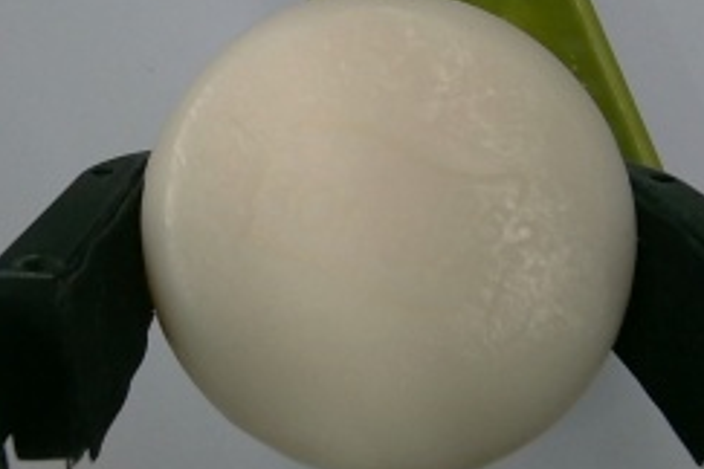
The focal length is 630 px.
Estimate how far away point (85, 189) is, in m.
0.083
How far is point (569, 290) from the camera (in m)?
0.073
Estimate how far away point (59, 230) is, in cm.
7.2
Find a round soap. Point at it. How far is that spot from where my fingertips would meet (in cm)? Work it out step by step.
Where the fingertips would meet: pixel (358, 181), depth: about 11.2 cm
Round soap: pixel (389, 209), depth: about 7.3 cm
Forward = object depth - fingertip depth = 7.3 - 11.2 = -3.9 cm
Right of the fingertips: about 0.0 cm
Down from the fingertips: about 0.1 cm
Distance = sqrt(forward^2 + right^2 + down^2) = sqrt((-3.9)^2 + 0.0^2 + 0.1^2) = 3.9 cm
